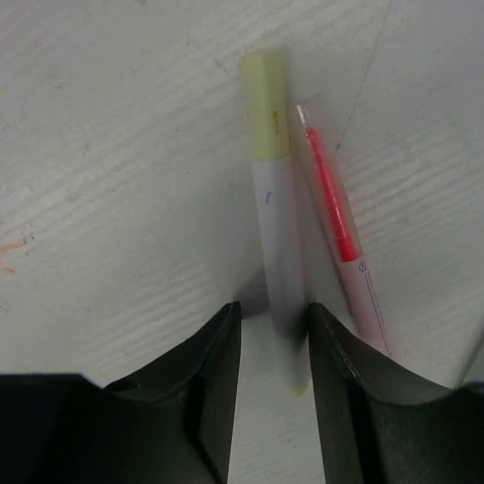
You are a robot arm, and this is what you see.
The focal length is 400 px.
1. Measure the width of the small green pen cap from the image. (Unit: metres) Return JSON.
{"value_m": 0.011}
2. How much length does the small green pen cap have? (Unit: metres) Return JSON.
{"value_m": 0.032}
3. I'd like the distance from the camera to the small green pen cap. (Unit: metres) Return JSON.
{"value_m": 0.120}
